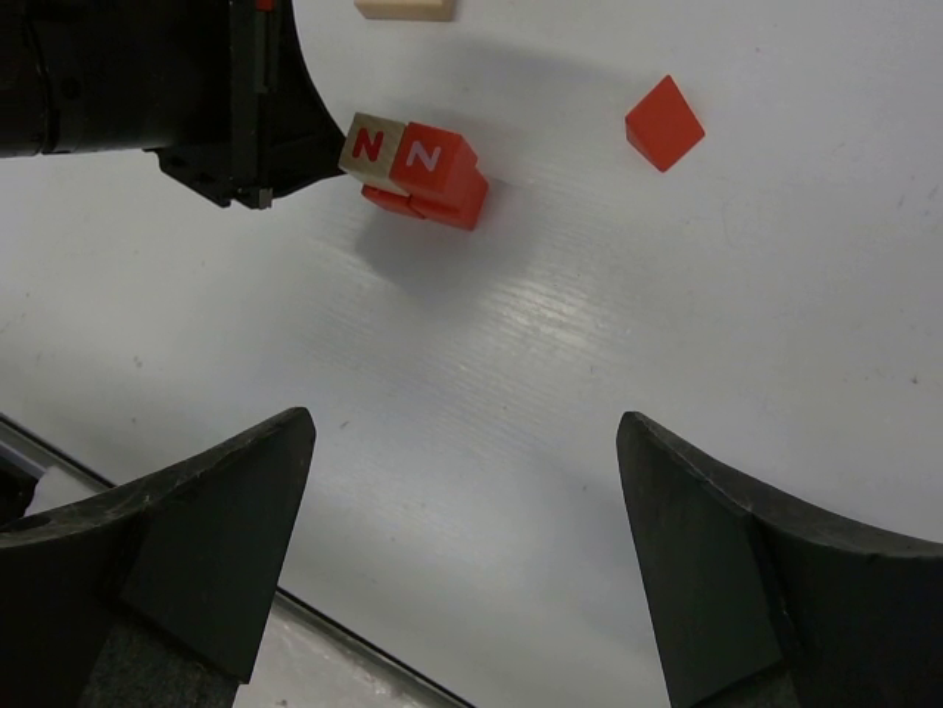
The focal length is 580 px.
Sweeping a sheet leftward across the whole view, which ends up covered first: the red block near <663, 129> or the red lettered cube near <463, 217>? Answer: the red block
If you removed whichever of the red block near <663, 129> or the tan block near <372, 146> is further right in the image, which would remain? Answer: the tan block
